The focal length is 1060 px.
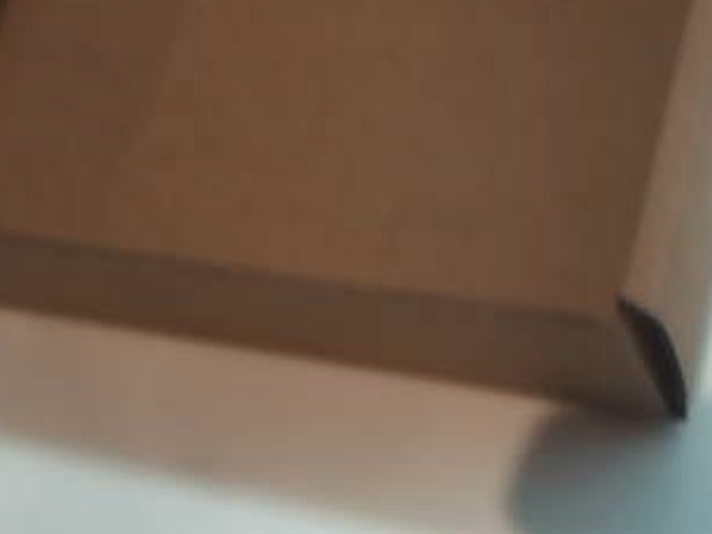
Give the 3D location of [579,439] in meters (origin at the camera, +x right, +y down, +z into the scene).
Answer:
(0.042, 0.033, 0.197)

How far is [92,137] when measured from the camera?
0.885ft

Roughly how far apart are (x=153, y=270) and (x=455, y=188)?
7.2 cm

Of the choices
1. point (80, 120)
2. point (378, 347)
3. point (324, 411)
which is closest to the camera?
point (378, 347)

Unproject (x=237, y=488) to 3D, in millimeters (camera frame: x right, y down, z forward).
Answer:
(-24, 46, 221)

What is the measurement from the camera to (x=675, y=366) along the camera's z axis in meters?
0.16

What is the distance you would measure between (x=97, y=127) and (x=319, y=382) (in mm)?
93

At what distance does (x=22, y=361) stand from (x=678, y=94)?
0.17 meters

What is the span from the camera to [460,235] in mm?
221

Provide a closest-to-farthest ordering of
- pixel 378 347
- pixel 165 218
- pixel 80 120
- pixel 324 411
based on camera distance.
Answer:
pixel 378 347
pixel 324 411
pixel 165 218
pixel 80 120

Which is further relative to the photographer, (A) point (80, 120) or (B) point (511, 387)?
(A) point (80, 120)

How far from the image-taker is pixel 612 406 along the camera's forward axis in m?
0.19

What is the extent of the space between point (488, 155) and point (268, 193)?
0.169ft

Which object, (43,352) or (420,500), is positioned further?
(43,352)

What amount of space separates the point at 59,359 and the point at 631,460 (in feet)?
0.44

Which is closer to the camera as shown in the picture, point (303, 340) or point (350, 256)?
point (303, 340)

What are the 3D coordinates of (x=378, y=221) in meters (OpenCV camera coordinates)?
(0.005, -0.010, 0.230)

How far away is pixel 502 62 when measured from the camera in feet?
0.76

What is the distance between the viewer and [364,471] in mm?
212

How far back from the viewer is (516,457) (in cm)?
20.1

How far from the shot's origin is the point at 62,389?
24.8 cm

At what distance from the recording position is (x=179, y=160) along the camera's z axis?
257 mm

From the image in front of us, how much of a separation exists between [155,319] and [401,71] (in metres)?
0.08
